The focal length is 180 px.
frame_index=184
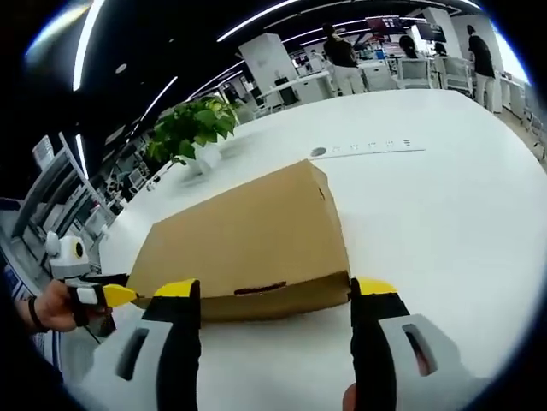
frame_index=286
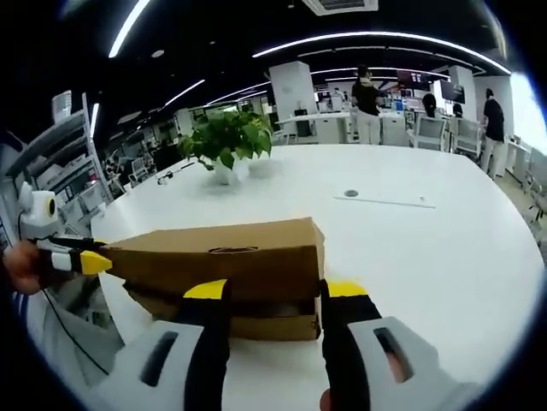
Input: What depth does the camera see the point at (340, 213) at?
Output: 403 mm
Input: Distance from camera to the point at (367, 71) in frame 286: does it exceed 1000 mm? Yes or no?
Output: Yes
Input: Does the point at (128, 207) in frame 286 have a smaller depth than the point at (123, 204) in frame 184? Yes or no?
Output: Yes
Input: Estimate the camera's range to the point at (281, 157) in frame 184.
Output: 463 mm
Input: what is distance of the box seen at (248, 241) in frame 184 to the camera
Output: 145 mm
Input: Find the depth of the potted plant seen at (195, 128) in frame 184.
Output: 527 mm
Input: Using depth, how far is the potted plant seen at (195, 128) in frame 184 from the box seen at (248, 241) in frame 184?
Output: 532 mm
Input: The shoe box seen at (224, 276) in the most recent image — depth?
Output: 122 mm
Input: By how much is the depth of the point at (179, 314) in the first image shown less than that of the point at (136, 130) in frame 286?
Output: 4187 mm
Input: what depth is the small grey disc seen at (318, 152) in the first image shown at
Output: 405 mm
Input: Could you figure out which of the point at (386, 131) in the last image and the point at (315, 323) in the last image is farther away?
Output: The point at (386, 131) in the last image
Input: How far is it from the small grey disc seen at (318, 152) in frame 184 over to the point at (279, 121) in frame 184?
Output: 448 mm
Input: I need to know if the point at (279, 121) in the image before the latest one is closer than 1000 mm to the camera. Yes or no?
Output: Yes
